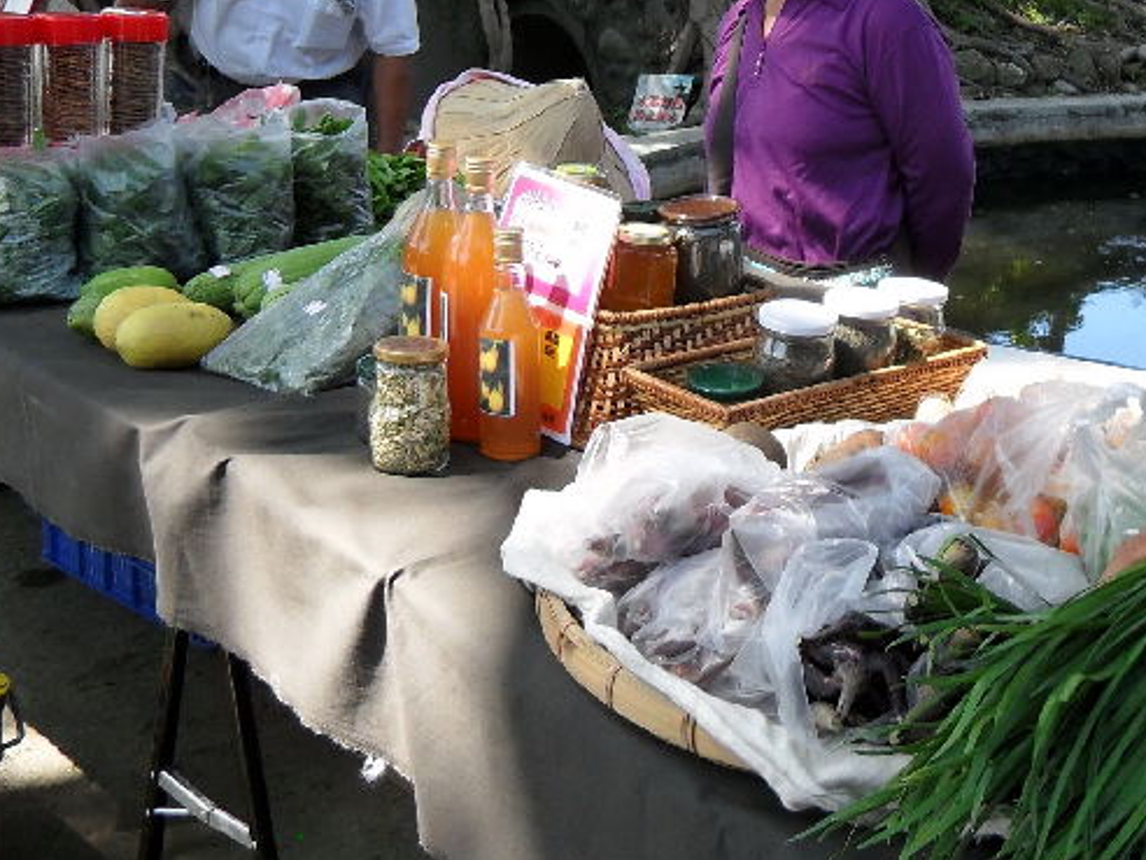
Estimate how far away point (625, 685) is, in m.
1.349
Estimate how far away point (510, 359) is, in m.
1.938
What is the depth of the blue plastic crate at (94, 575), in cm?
262.8
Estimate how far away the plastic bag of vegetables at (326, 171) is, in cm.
284.0
